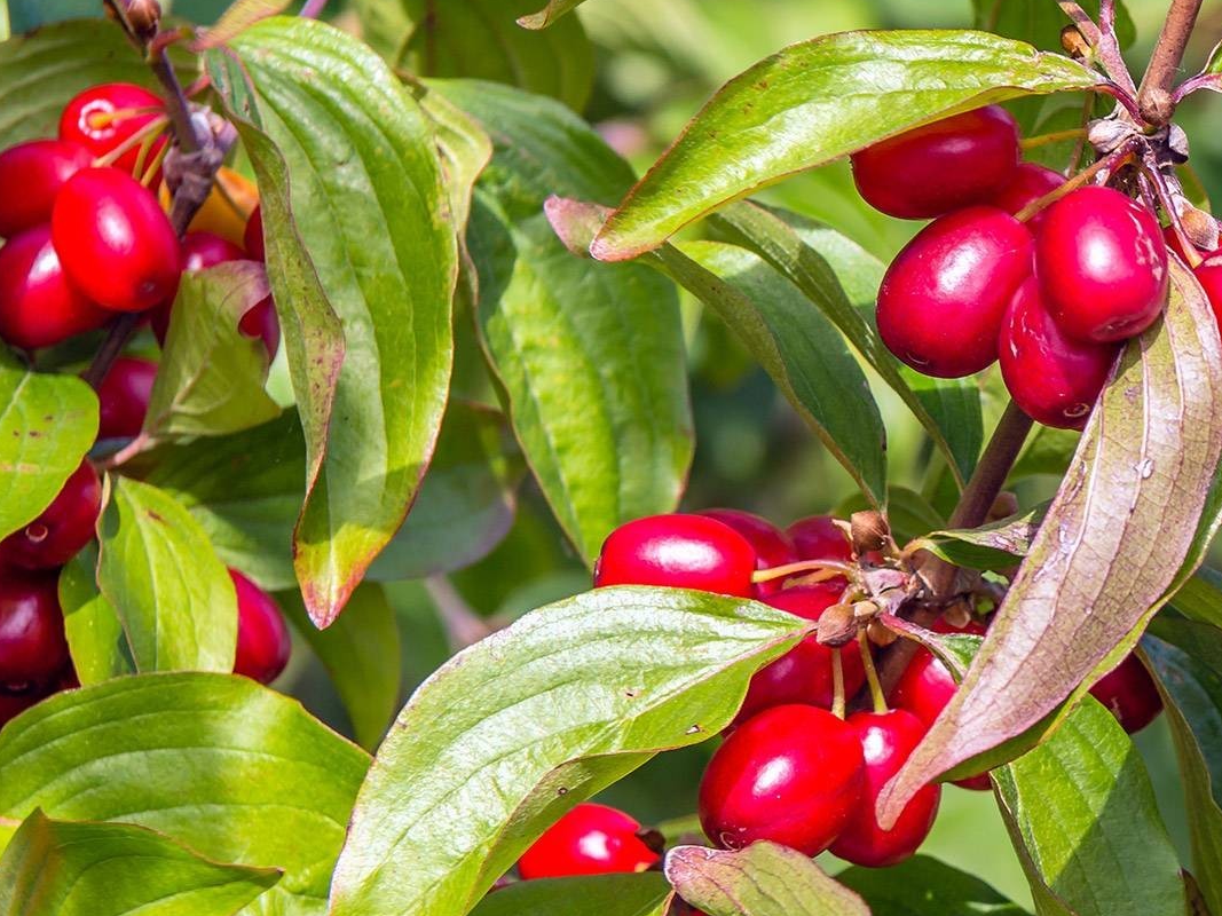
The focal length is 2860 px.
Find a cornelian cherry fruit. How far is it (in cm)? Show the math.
Location: (953, 292)
Edges: (907, 363), (1004, 212)
Span in the image = sqrt((1004 - 907)^2 + (363 - 212)^2) = 179 px
Actual span: about 1.5 cm
Depth = focal length * actual span / span in the image = 2860 * 1.5 / 179 = 24.0 cm
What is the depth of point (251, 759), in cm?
25.6
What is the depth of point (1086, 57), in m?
0.242
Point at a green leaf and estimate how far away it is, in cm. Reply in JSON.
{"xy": [349, 278], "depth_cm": 26.8}
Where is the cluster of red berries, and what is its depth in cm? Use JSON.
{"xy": [1057, 273], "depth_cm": 22.6}
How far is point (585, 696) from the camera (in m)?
0.245
